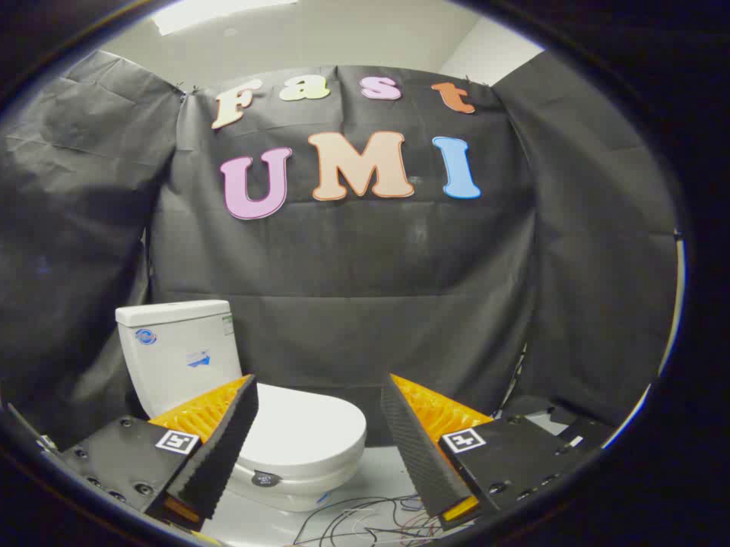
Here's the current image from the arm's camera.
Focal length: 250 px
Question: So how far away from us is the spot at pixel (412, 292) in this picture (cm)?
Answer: About 78.9 cm.

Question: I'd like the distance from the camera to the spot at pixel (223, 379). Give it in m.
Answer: 0.539 m, roughly.

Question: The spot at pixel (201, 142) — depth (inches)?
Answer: The spot at pixel (201, 142) sits about 30.2 in away.

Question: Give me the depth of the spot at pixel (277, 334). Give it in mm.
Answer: About 774 mm.

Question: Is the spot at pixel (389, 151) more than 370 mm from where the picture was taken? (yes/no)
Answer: Yes.

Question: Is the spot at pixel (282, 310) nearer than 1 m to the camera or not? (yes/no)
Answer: Yes.

